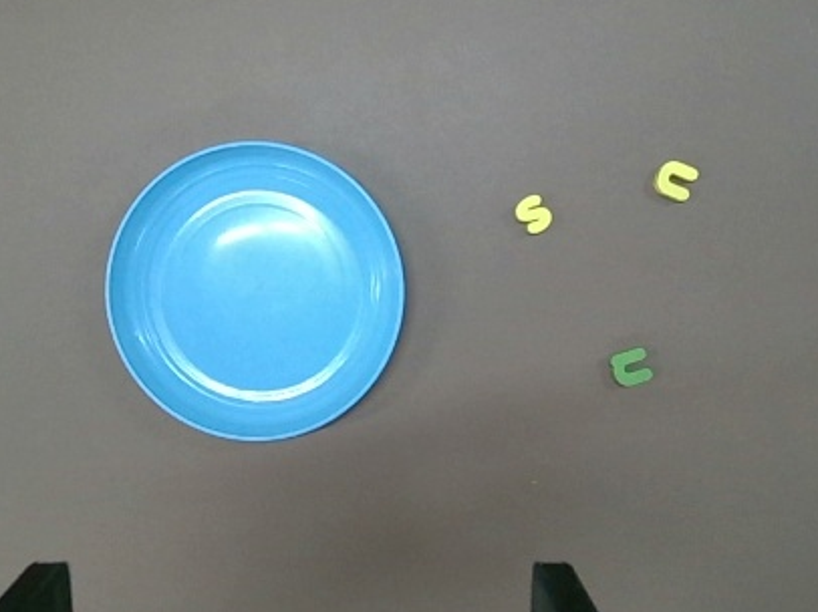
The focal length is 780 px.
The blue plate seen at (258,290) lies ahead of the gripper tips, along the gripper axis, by 37 cm.
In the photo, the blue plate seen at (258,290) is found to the left of the gripper.
